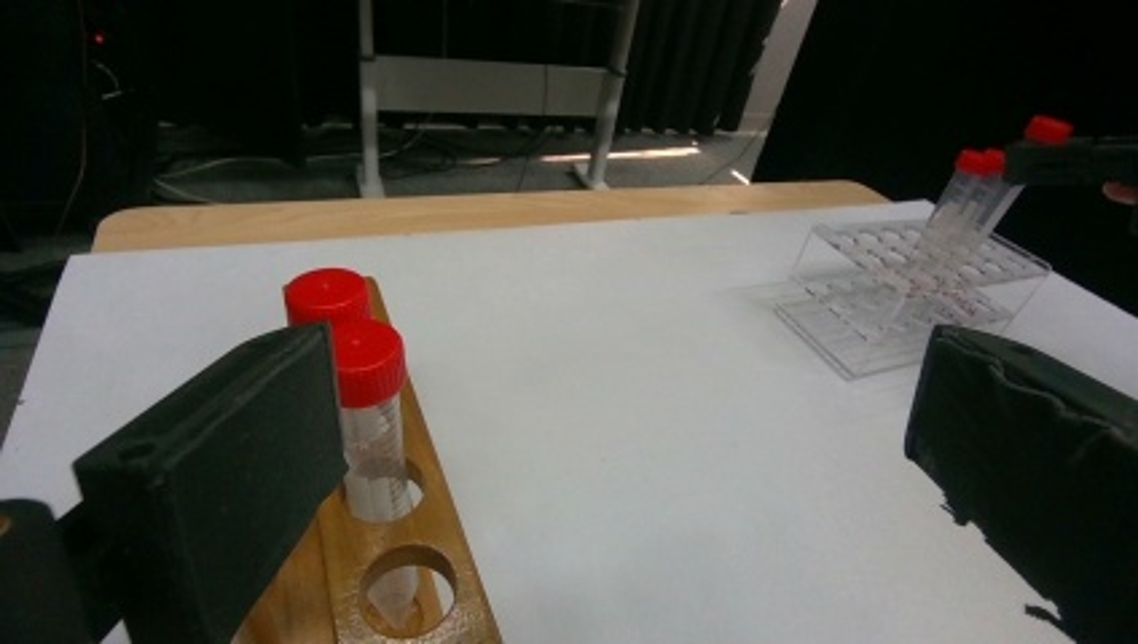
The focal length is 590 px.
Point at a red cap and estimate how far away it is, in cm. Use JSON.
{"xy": [366, 339], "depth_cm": 13.8}
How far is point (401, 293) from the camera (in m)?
0.37
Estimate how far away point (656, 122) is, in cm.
253.4
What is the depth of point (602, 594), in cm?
23.5
